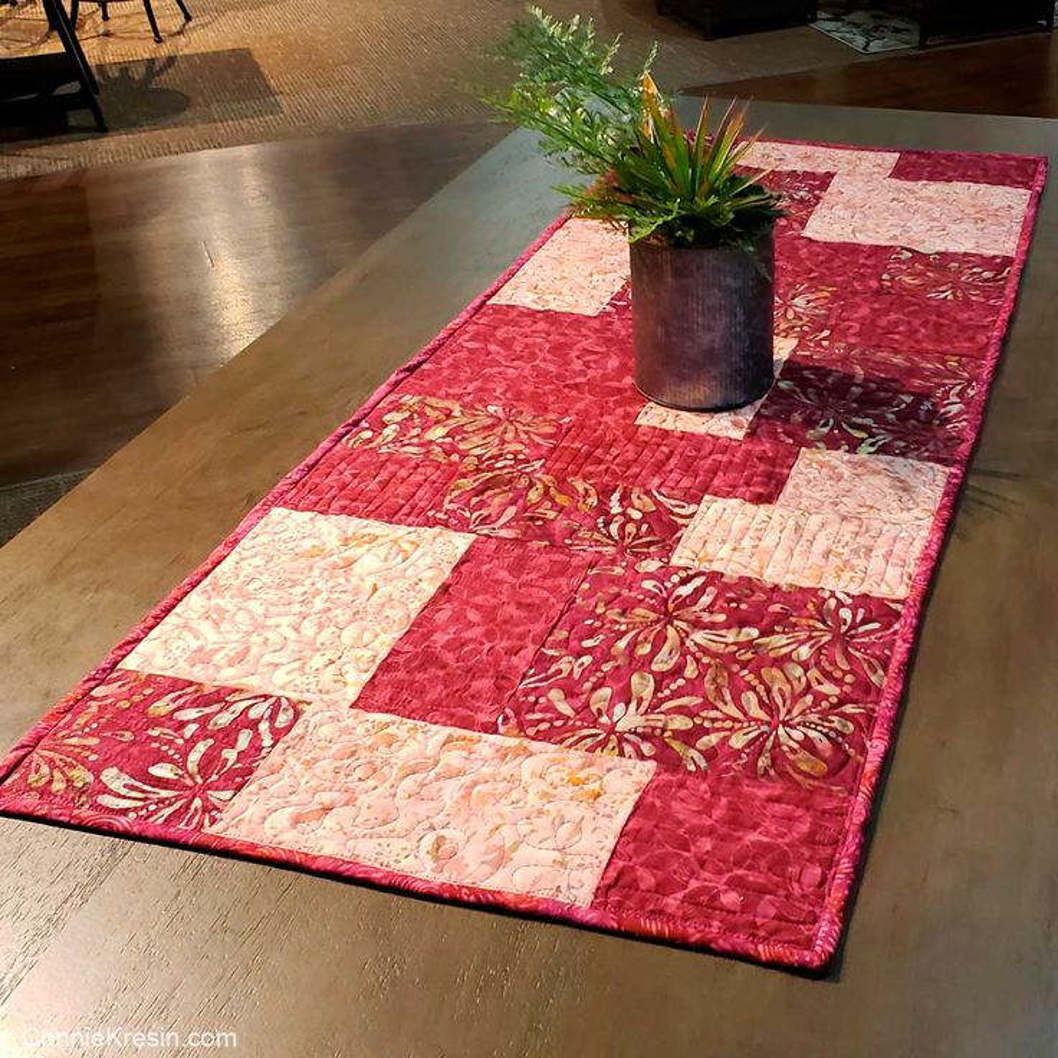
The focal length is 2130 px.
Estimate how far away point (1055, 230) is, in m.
1.89
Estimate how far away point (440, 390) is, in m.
1.66
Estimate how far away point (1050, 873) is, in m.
1.17
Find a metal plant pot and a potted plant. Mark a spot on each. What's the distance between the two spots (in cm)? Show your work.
Metal plant pot: pixel (703, 324), depth ≈ 154.8 cm
Potted plant: pixel (657, 209), depth ≈ 150.6 cm
Gap in the image plane ≈ 8.5 cm
Depth gap = 154.8 - 150.6 = 4.2 cm
Straight-line distance = sqrt(gap in the image plane^2 + depth gap^2) = sqrt(8.5^2 + 4.2^2) = 9.5 cm
